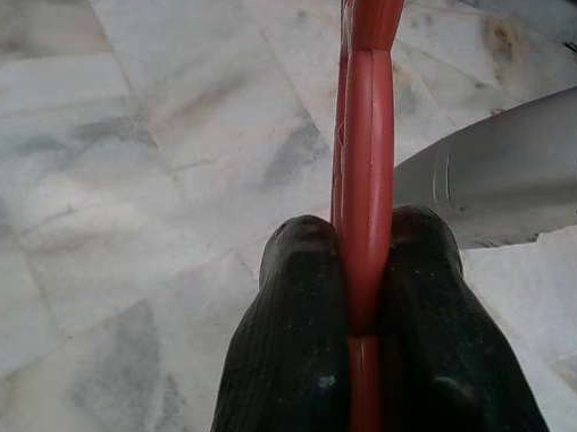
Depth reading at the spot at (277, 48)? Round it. 107 centimeters
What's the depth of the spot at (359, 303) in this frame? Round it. 7 centimeters
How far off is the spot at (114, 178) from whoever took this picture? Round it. 88 centimeters
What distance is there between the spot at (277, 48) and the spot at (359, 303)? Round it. 108 centimeters
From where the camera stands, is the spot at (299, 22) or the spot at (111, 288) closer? the spot at (111, 288)
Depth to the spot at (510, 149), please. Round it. 28 centimeters
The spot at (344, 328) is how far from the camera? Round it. 6 centimeters
